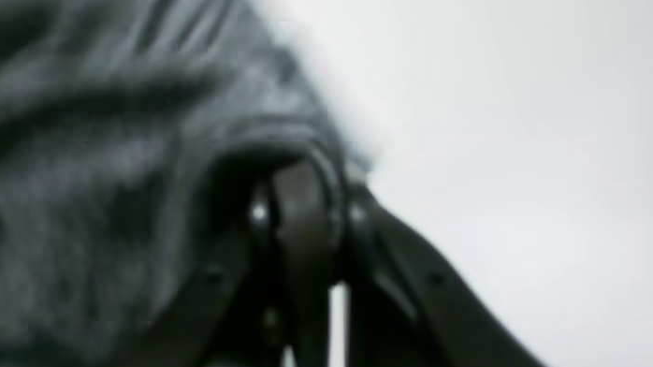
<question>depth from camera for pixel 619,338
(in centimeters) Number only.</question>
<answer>21.7</answer>
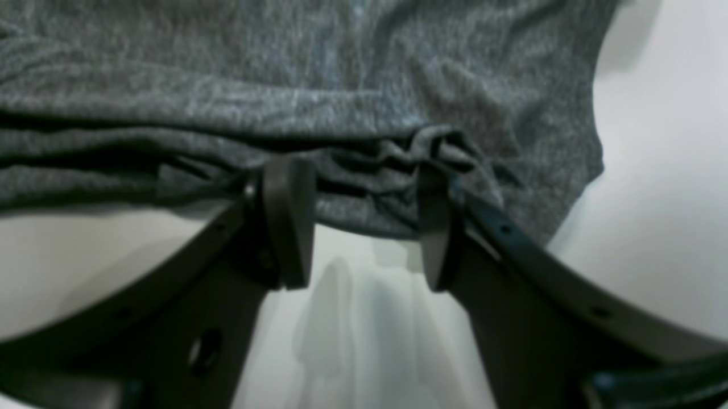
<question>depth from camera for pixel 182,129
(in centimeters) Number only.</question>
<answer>13.7</answer>
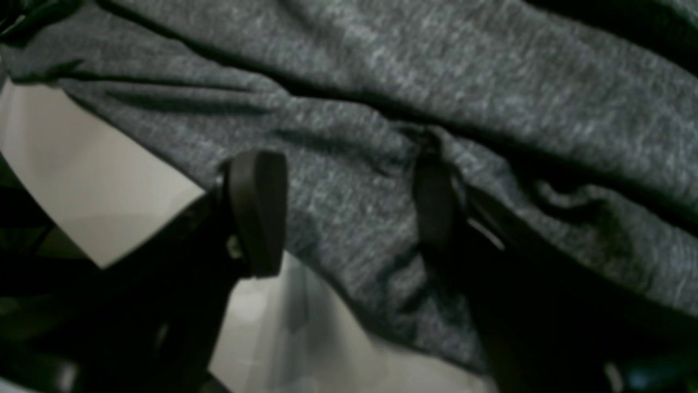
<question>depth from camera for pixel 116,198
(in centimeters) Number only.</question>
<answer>15.4</answer>
